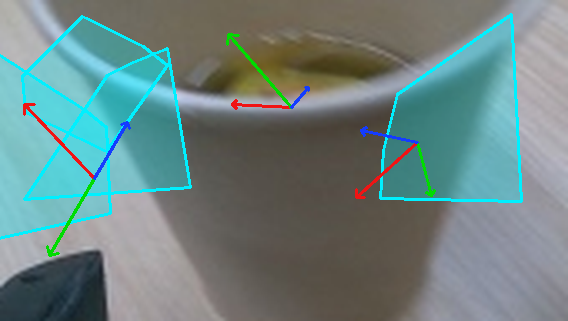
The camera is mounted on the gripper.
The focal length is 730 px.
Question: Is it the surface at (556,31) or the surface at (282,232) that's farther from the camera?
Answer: surface at (556,31)

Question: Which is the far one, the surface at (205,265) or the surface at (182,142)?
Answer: surface at (205,265)

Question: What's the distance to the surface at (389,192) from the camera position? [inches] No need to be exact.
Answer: 4

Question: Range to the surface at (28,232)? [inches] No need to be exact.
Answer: 7

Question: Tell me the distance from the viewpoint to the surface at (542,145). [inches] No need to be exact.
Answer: 7

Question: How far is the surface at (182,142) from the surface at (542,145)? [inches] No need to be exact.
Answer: 5

